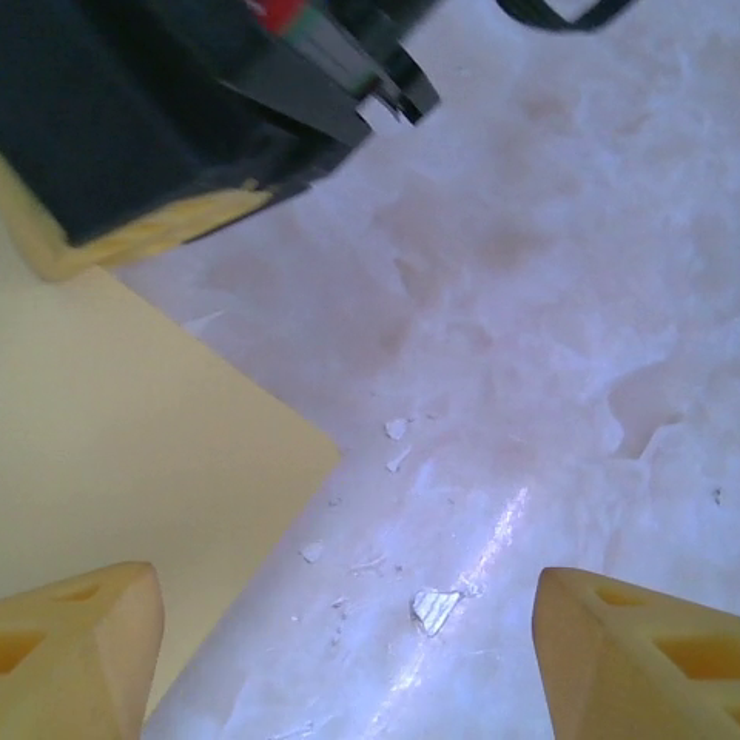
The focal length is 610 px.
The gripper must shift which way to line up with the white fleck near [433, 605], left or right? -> It's right for the white fleck near [433, 605].
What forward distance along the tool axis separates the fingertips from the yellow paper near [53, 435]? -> 7.9 centimeters.
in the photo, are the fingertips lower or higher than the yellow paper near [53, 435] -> In the photo, the fingertips appear lower than the yellow paper near [53, 435].
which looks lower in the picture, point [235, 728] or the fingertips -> In the picture, point [235, 728] appears lower than the fingertips.
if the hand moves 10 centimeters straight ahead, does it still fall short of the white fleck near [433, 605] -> no
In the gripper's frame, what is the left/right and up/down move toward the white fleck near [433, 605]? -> Go 2.7 centimeters right and 7.5 centimeters down.
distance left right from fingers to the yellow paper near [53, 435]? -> From here, 8.5 centimeters left.
